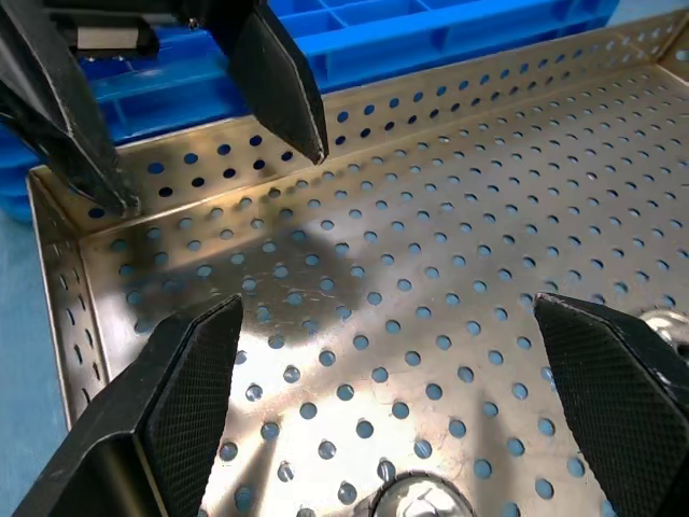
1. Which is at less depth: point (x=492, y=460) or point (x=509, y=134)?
Point (x=492, y=460).
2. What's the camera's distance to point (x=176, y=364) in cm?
6.9 cm.
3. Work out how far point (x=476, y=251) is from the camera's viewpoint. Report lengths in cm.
19.7 cm.
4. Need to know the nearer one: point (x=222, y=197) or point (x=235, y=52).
Point (x=235, y=52).
